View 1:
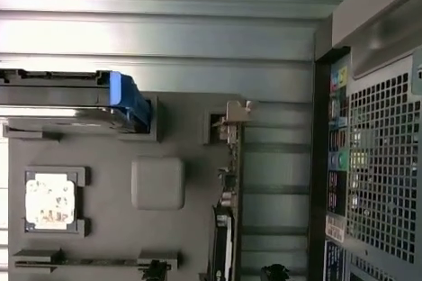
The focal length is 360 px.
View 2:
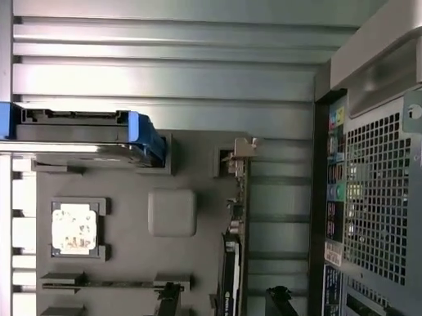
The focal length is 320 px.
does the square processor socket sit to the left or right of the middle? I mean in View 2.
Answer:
left
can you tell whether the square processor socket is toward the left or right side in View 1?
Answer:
left
